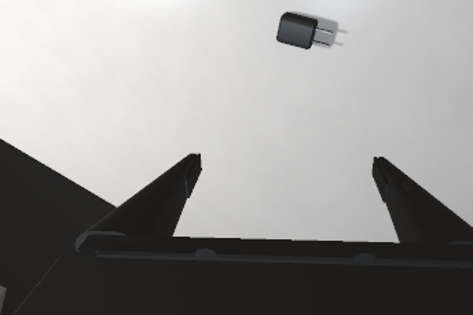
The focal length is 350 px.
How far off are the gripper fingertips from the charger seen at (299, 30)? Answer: 217 mm
